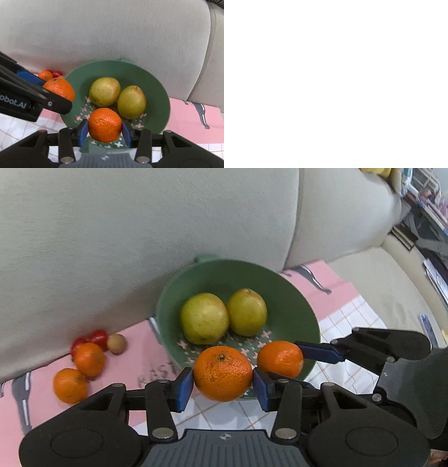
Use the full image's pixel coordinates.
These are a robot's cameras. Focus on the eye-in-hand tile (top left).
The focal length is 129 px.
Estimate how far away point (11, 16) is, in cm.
27.2
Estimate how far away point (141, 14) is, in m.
0.24
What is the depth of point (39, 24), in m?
0.28
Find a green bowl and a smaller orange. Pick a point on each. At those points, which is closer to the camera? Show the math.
Green bowl: pixel (157, 95), depth ≈ 26.0 cm
Smaller orange: pixel (105, 125), depth ≈ 11.8 cm
Compare the depths: 11.8 < 26.0
Answer: smaller orange
